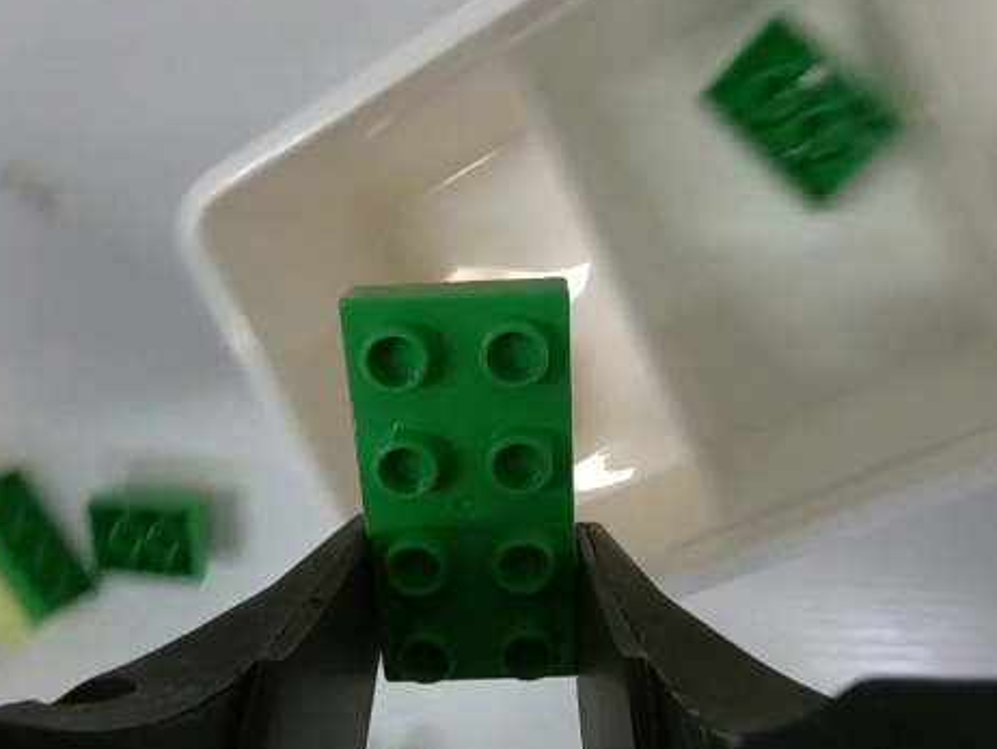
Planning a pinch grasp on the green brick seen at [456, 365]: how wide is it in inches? Around 1.2 inches, I'd say.
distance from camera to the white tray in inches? I'd say 10.8 inches.
